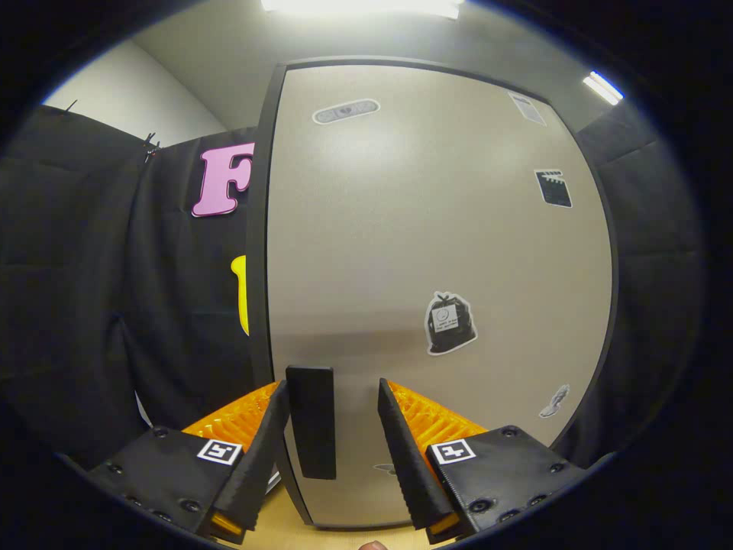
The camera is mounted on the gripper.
Estimate depth: the spot at (x=534, y=208). (Unit: cm)
17 cm
I'd like to know which is nearer the camera: the spot at (x=276, y=202) or the spot at (x=212, y=228).
the spot at (x=276, y=202)
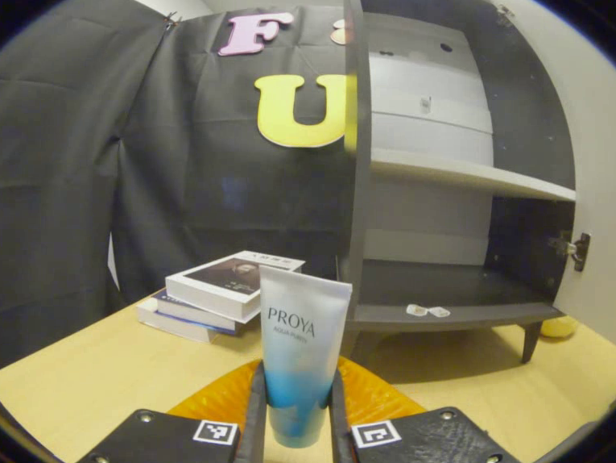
Estimate depth: the spot at (x=245, y=382). (Unit: cm)
10 cm
I'd like to know which is nearer the camera: the spot at (x=328, y=89) or the spot at (x=377, y=330).
the spot at (x=377, y=330)
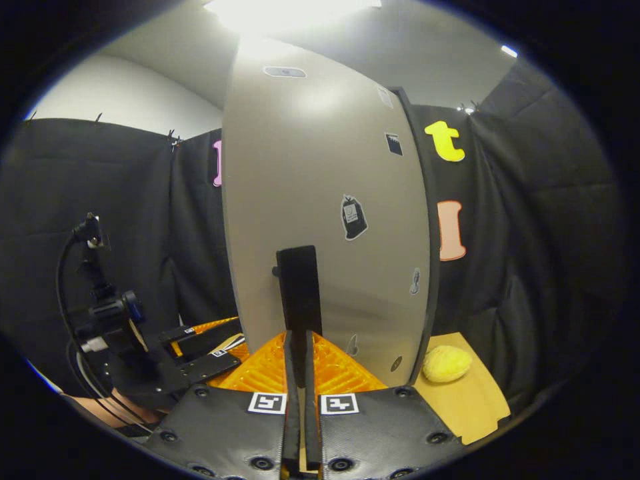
Estimate depth: the spot at (x=231, y=240). (Unit: cm)
12 cm
I'd like to know which is nearer the camera: the spot at (x=157, y=111) or the spot at (x=151, y=213).
the spot at (x=151, y=213)
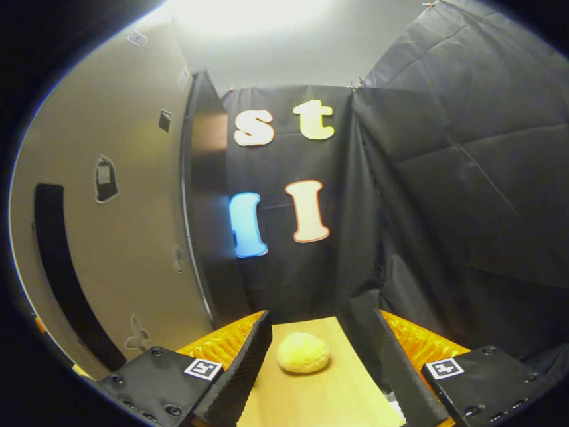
Estimate depth: the spot at (x=420, y=93). (Unit: cm)
46 cm
I'd like to know which is nearer the camera: the spot at (x=479, y=177) or the spot at (x=265, y=290).
the spot at (x=479, y=177)
